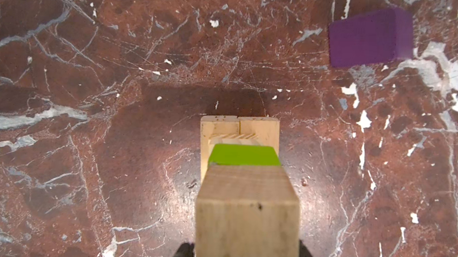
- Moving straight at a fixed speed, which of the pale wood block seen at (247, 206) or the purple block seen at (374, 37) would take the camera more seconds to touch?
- The purple block.
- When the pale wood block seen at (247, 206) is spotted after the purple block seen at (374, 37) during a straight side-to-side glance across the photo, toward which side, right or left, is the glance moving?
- Left.
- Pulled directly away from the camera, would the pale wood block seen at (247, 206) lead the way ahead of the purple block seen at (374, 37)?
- No.
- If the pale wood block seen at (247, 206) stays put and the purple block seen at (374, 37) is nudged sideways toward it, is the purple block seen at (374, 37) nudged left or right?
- Left.
